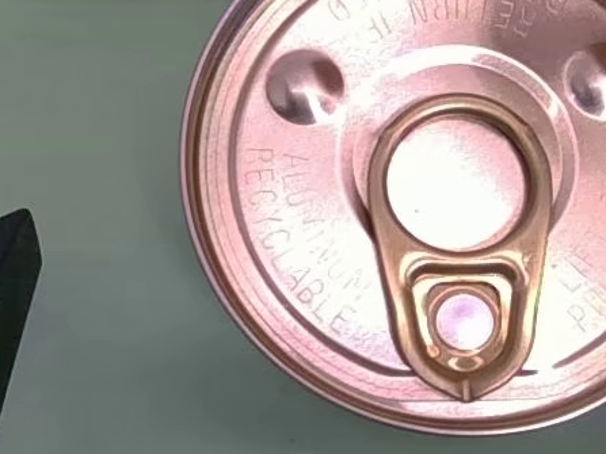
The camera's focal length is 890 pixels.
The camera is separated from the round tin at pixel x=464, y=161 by 11 cm.
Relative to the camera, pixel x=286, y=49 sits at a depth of 11 cm.
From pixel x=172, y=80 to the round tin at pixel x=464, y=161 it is 7 cm.
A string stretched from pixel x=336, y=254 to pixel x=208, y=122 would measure 2 cm.
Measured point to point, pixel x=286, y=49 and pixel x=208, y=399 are 6 cm apart.
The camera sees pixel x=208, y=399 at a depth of 14 cm.
